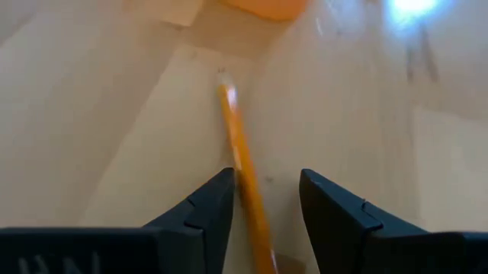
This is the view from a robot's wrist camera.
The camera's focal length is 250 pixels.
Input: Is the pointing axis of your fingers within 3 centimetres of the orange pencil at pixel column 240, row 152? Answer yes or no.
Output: yes
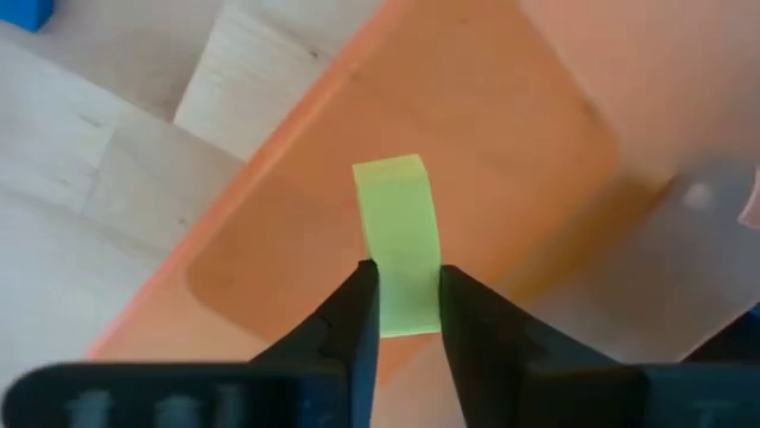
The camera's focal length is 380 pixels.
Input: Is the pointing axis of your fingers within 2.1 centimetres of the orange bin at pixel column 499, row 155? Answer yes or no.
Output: no
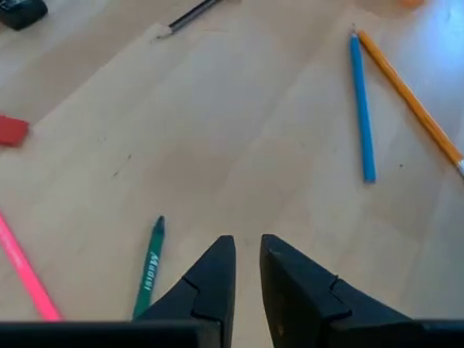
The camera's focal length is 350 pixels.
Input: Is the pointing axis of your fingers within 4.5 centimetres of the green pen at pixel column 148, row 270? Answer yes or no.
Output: no
